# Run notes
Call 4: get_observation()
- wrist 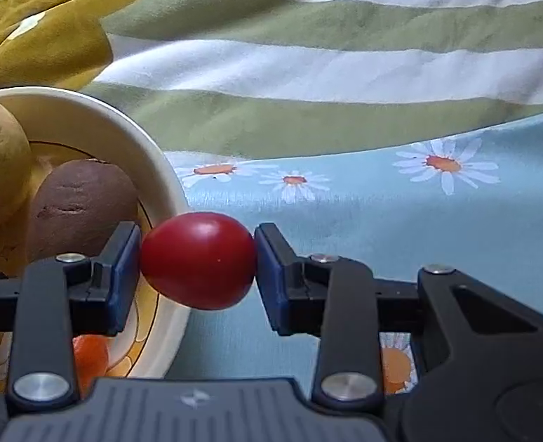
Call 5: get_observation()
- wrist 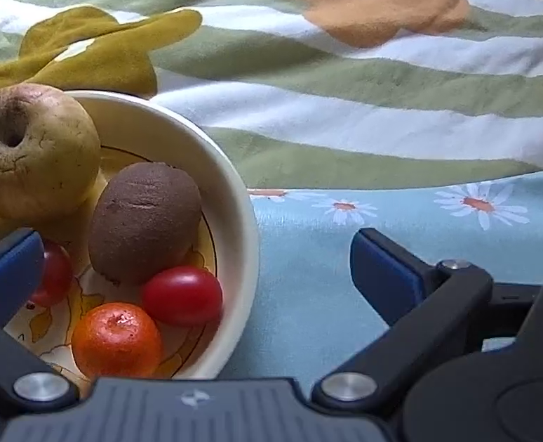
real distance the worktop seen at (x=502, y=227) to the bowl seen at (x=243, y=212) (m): 0.152
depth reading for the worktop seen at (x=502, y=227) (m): 0.282
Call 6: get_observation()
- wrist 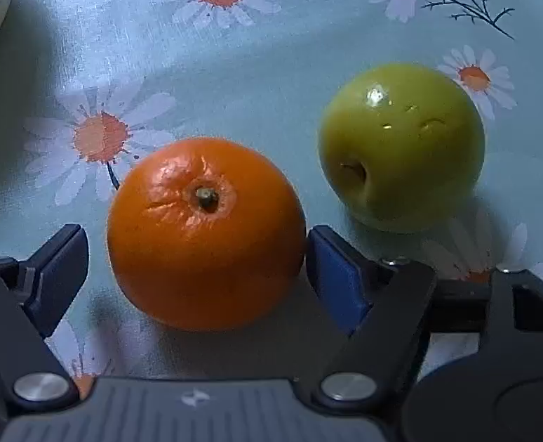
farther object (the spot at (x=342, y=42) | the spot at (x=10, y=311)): spot at (x=342, y=42)
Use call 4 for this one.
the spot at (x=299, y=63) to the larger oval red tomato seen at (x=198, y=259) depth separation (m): 0.392
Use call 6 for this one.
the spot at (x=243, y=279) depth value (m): 0.120
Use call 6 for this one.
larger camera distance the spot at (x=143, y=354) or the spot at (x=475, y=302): spot at (x=143, y=354)
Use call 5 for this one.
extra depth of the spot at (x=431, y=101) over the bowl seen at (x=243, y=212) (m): 0.326
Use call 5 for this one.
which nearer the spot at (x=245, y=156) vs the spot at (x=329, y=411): spot at (x=329, y=411)
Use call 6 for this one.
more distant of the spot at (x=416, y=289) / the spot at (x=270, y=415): spot at (x=416, y=289)
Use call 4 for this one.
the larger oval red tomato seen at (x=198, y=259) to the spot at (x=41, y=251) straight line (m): 0.114
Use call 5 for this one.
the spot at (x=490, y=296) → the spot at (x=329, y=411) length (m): 0.047
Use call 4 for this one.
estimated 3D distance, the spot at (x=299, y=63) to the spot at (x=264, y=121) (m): 0.080
